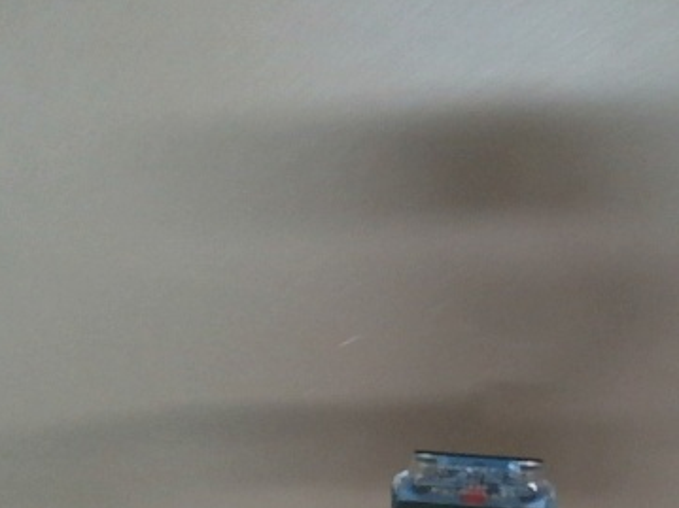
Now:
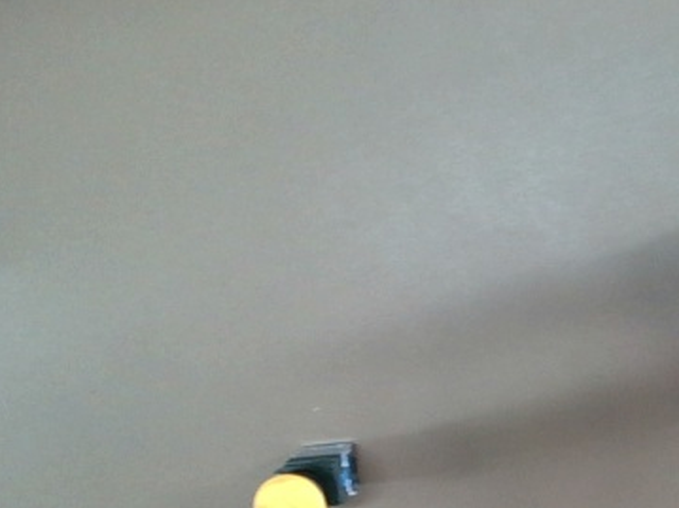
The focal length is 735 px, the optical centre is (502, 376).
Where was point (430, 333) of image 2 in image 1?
[602, 239]
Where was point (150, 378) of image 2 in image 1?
[31, 216]
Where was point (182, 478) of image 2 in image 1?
[79, 411]
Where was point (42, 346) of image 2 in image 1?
out of view
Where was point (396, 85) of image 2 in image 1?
out of view
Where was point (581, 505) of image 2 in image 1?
out of view
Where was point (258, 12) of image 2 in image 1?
out of view
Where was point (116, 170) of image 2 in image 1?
out of view
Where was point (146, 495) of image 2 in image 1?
[8, 428]
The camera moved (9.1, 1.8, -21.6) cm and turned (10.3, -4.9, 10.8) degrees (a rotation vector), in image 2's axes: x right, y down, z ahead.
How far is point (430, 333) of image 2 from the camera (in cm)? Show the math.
In image 1: (602, 239)
Lens distortion: small
Without the rotation = (602, 239) rotated by (-10.3, 4.9, -10.8) degrees = (649, 349)
Disparity in x = 649 - 430 = 219 px
Pixels from centre = 649 - 502 = 147 px
Depth = (focal length * move right - pixels from centre * move ahead) / disparity = (735 * 9.1 - 147 * (-21.6)) / 219 = (6688.5 - (-3175.2)) / 219 = 9863.7 / 219 = 45.0 cm
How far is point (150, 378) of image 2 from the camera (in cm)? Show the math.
In image 1: (31, 216)
Lens distortion: small
Without the rotation = (31, 216) rotated by (-10.3, 4.9, -10.8) degrees = (112, 434)
Disparity in y = 434 - 378 = 56 px
Pixels from centre = 434 - 376 = 58 px
Depth = (focal length * move down - pixels from centre * move ahead) / disparity = (735 * 1.8 - 58 * (-21.6)) / 56 = (1323 - (-1252.8)) / 56 = 2575.8 / 56 = 46.0 cm
